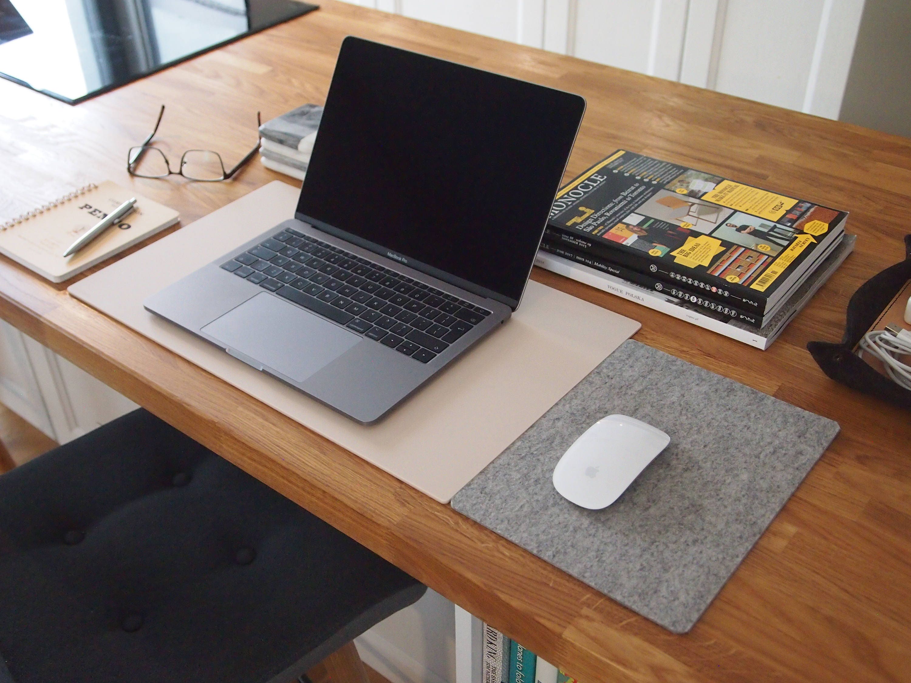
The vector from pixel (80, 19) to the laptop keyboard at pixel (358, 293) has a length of 928 mm.
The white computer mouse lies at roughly 1067 mm from the camera.
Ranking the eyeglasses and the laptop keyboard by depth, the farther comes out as the eyeglasses.
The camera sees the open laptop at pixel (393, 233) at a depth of 1289 mm.
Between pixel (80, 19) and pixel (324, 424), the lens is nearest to pixel (324, 424).
